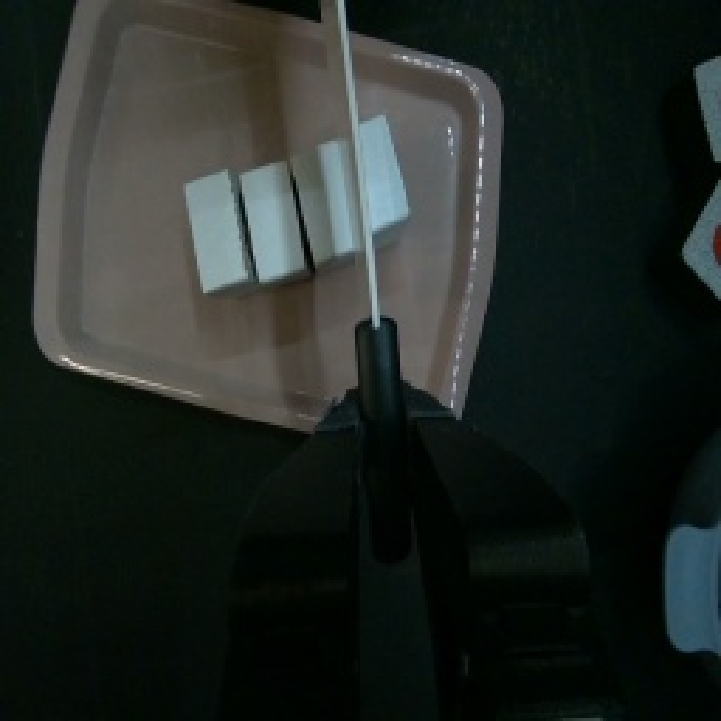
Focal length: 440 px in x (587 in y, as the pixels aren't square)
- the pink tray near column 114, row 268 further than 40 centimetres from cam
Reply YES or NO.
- NO
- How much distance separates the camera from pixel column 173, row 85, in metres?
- 0.215 metres
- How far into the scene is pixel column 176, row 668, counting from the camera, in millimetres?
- 218 millimetres
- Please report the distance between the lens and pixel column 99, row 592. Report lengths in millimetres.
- 217 millimetres
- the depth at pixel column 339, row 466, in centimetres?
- 9.6 centimetres
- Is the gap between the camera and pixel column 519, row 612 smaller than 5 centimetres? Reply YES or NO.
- NO
